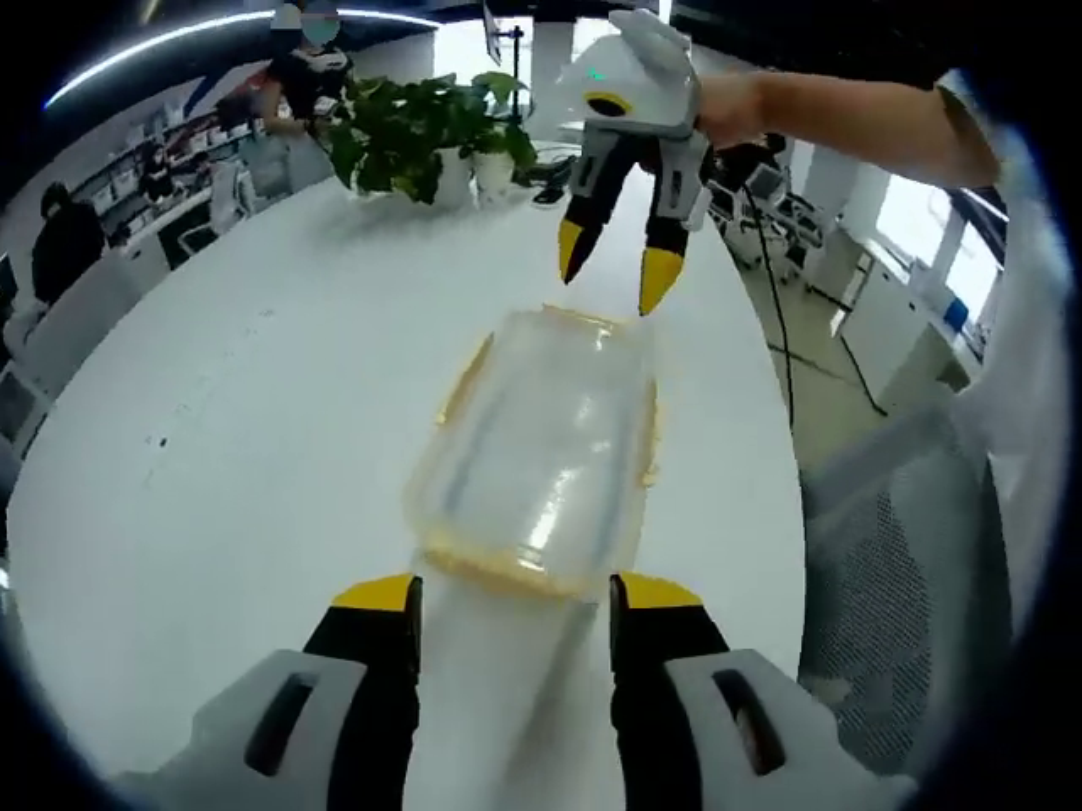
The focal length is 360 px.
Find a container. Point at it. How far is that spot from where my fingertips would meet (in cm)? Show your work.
Where the fingertips would meet: at (526, 548), depth ≈ 12.4 cm
Container: at (531, 477), depth ≈ 24.4 cm
Ahead = object depth - fingertip depth = 24.4 - 12.4 = 12.0 cm
Right of the fingertips ≈ 0.1 cm
Down from the fingertips ≈ -0.4 cm
Straight-line distance = √(ahead² + right² + down²) = √(12.0² + 0.1² + (-0.4)²) = 12.0 cm
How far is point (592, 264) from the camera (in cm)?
46.1
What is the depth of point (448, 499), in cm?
22.8
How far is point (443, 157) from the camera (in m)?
0.483
